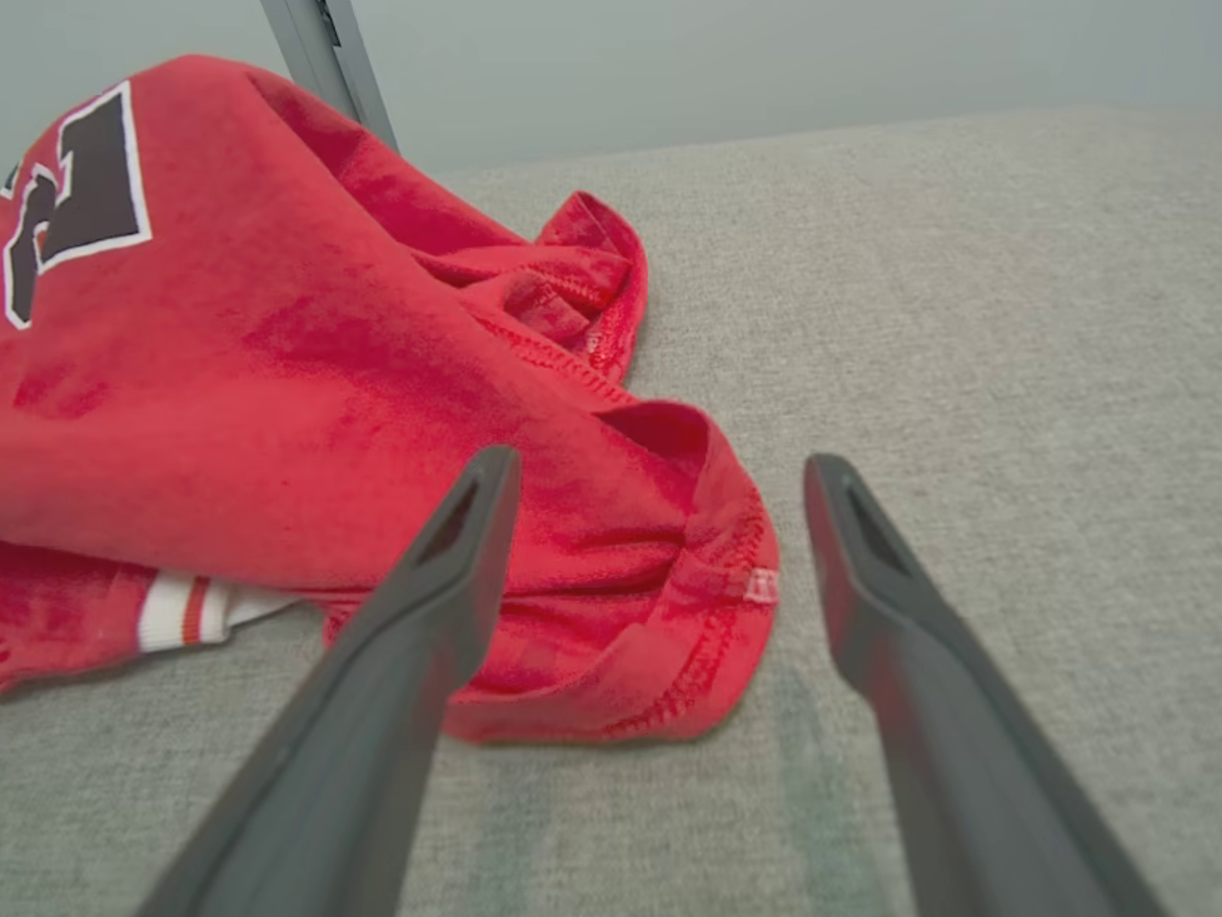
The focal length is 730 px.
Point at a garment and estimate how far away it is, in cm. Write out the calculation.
Location: (187, 377)
Endpoints: (230, 62), (248, 617)
Apparent span = √((248 − 230)² + (617 − 62)²) = 555 px
True span ≈ 12.4 cm
Depth = focal length × true span / apparent span = 730 × 12.4 / 555 = 16.3 cm
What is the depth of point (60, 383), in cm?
16.2
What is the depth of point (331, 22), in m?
0.556
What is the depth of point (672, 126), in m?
0.610
